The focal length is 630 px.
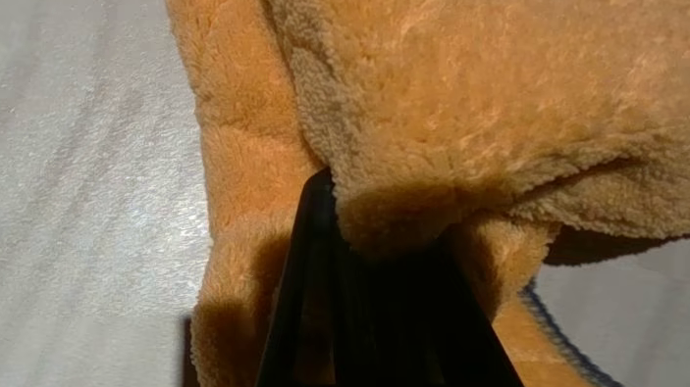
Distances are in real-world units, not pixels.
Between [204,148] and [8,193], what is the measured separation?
0.150 feet

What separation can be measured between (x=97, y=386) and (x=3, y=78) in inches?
2.92

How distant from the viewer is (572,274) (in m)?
0.155

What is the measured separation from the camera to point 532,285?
15.3cm

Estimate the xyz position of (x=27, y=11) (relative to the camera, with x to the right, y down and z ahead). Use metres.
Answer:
(-0.076, -0.043, 0.148)

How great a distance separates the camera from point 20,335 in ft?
0.442

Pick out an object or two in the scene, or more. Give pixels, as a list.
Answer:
- cloth (549, 60)

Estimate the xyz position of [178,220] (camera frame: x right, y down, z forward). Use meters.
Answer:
(-0.039, 0.006, 0.144)

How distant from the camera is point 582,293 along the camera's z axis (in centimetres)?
15.5

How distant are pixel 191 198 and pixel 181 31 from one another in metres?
0.039

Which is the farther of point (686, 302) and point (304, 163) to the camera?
point (686, 302)

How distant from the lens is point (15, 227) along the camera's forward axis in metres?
0.139

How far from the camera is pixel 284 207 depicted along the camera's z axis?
13.2 cm

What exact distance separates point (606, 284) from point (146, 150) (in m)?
0.115

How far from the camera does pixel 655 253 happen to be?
0.158m

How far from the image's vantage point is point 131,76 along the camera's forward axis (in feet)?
0.487

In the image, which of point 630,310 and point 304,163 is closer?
point 304,163
